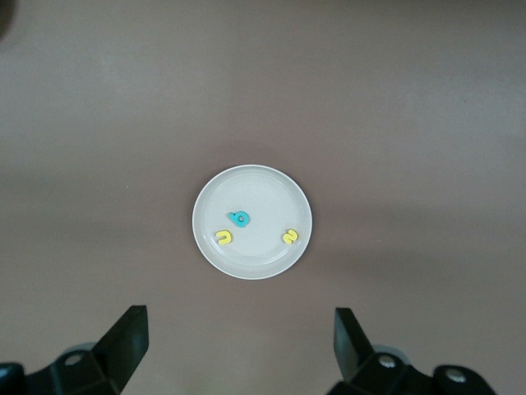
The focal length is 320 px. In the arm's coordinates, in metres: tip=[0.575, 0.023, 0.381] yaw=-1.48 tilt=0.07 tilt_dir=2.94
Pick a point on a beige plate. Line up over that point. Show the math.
Beige plate: pixel (256, 259)
Spot straight below the gripper: (261, 193)
Gap right in the picture ~ -0.011 m
Gap up in the picture ~ -0.120 m
Picture right, in the arm's axes = (cos(yaw), sin(yaw)) = (cos(-1.48), sin(-1.48)) = (0.091, -0.996)
Picture up, in the arm's axes = (-sin(yaw), cos(yaw)) = (0.996, 0.091)
Move = gap right * picture right + gap up * picture up = -0.011 * (0.091, -0.996) + (-0.120) * (0.996, 0.091) = (-0.121, 0.000) m
New position = tip + move = (0.575, 0.023) + (-0.121, 0.000) = (0.454, 0.023) m
Distance to move = sqrt((-0.121)**2 + 0.000**2) = 0.121 m
Lined up already (within 0.02 m)? 0.121 >= 0.02, so no
